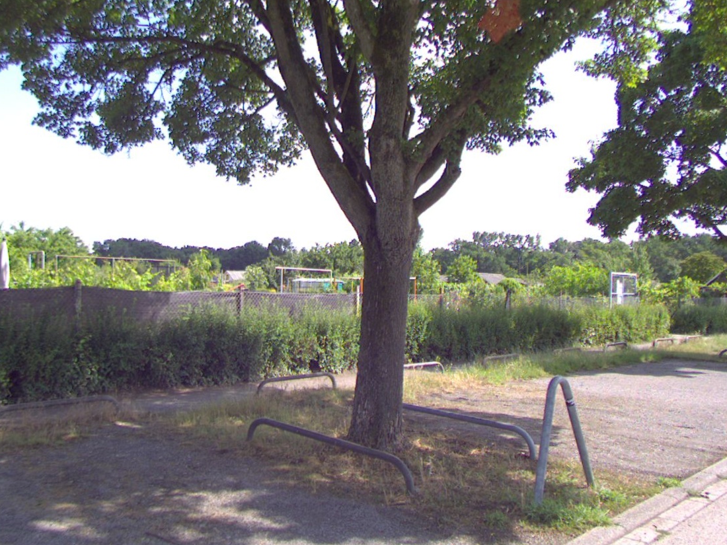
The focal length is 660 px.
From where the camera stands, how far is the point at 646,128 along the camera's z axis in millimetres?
16621

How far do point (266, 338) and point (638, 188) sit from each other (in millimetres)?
13084

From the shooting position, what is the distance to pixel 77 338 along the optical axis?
8931 mm

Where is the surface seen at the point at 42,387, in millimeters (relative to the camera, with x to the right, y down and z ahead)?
(-4252, 1468, 8153)

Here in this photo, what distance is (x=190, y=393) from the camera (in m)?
9.36

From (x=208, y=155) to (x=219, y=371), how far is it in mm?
3364

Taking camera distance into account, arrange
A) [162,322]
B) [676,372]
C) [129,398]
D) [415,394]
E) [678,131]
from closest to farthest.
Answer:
[129,398]
[415,394]
[162,322]
[676,372]
[678,131]

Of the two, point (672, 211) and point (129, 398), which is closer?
point (129, 398)

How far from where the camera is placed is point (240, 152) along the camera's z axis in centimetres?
1007

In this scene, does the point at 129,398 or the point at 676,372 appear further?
the point at 676,372

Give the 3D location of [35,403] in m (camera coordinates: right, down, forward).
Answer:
(-4.27, 1.65, 7.98)

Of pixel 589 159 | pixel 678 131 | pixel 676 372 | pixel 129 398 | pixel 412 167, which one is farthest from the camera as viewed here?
pixel 589 159

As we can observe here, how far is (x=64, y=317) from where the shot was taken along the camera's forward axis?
8882mm

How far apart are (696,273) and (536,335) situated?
40.9m

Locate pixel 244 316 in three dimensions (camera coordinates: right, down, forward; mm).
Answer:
(-2064, 724, 11132)

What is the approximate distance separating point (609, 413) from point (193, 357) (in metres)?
5.87

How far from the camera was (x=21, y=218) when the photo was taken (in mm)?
37634

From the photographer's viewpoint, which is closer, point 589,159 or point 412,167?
point 412,167

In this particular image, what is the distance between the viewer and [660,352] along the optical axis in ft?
56.1

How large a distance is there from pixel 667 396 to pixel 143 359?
788cm

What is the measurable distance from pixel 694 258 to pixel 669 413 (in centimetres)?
5037

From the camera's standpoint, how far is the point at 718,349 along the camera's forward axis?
1992 centimetres

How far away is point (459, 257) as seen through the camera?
60634 mm
